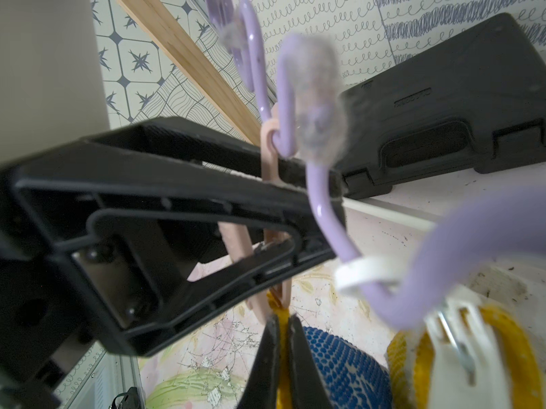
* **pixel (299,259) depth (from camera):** 0.07 metres.
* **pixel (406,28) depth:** 0.37 metres.
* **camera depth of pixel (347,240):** 0.06 metres.
